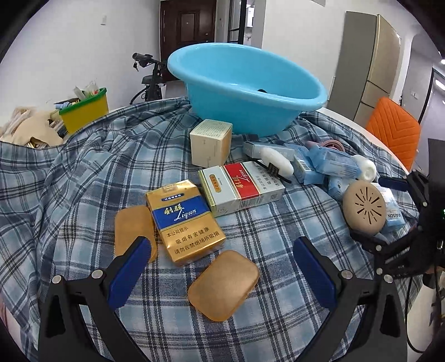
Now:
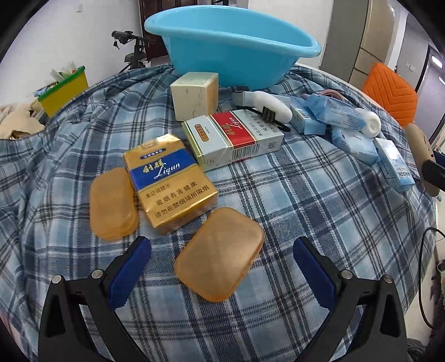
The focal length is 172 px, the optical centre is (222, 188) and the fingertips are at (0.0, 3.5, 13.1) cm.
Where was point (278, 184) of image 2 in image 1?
[276, 231]
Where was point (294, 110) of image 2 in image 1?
[297, 162]
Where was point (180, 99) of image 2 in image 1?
[197, 146]
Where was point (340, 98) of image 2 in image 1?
[341, 147]
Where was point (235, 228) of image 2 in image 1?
[237, 267]
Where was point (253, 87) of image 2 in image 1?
[262, 134]
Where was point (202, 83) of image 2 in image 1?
[218, 135]
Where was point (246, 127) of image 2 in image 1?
[253, 180]
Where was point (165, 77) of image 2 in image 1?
[183, 117]
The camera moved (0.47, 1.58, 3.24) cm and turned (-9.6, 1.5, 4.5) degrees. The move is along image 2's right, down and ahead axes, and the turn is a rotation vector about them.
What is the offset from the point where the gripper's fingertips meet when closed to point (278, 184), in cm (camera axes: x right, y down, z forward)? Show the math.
Same point in image 1: (276, 231)
Lens distortion: too large to triangulate
Depth by eye ≈ 15.2 cm
Right of the camera ≈ 5.2 cm
Down from the camera ≈ -0.4 cm
Offset = (right, down, depth) - fingertips = (5.2, -0.4, 15.2) - (0.0, 3.5, 13.1) = (5.2, -3.9, 2.1) cm
Would closing now pinch that exact spot? no
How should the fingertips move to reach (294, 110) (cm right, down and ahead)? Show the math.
Same point in image 1: (297, 162)
Lens distortion: too large to triangulate
Depth by eye ≈ 19.1 cm
Right of the camera ≈ 9.3 cm
Down from the camera ≈ -10.0 cm
Offset = (right, down, depth) - fingertips = (9.3, -10.0, 19.1) - (0.0, 3.5, 13.1) = (9.3, -13.5, 6.0) cm
Would closing now pinch that exact spot? no
